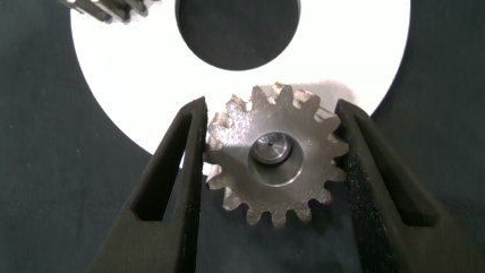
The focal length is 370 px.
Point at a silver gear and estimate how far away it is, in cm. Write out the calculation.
Pixel: (275, 147)
Endpoints: (269, 212), (284, 85)
Size in pixels = sqrt((284 - 269)^2 + (212 - 85)^2) = 128 px
Actual size: about 3.9 cm
Depth = focal length * actual size / size in pixels = 370 * 3.9 / 128 = 11.3 cm
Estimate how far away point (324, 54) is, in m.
0.148
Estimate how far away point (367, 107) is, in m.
0.149
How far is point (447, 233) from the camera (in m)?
0.074
